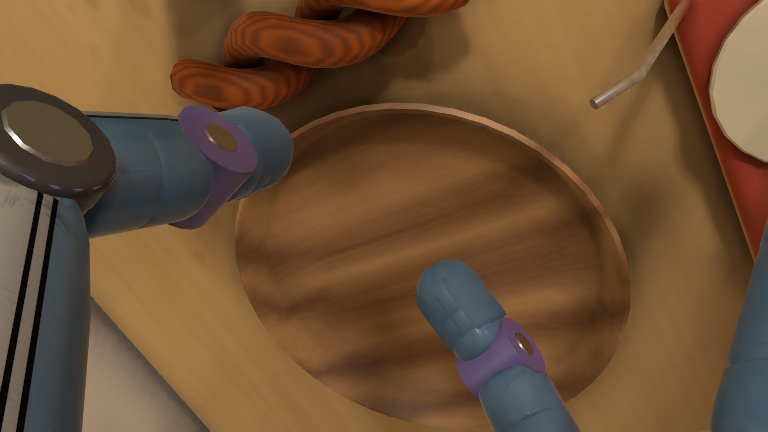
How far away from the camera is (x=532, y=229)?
32.5 cm

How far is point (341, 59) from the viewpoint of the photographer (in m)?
0.270

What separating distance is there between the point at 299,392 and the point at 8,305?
42.6 centimetres

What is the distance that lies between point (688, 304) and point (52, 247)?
0.339m

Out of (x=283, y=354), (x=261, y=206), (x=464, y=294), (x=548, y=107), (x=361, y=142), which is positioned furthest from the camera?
(x=283, y=354)

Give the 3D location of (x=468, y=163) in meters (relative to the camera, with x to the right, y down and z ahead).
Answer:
(0.046, -0.029, 0.312)

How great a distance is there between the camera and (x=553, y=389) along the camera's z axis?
16.5 cm

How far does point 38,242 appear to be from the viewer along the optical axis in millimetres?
70

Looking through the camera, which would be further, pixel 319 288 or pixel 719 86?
pixel 319 288

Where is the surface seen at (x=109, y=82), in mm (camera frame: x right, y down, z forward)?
(-171, -83, 357)

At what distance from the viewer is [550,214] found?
1.022 ft

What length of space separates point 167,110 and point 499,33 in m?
0.207

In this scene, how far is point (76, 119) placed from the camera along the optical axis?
92 millimetres

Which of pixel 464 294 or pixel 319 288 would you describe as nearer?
pixel 464 294

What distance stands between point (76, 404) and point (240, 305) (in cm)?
37.6

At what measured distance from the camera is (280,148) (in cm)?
14.4

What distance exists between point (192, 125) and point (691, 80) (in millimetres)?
223

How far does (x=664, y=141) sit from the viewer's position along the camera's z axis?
285 millimetres

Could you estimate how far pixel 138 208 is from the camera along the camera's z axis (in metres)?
0.101

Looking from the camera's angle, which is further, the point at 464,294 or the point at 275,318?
the point at 275,318

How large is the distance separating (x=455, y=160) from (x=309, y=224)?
0.346 ft

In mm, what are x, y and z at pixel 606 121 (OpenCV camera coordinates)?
(112, -47, 288)

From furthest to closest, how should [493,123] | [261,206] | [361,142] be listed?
[261,206]
[361,142]
[493,123]
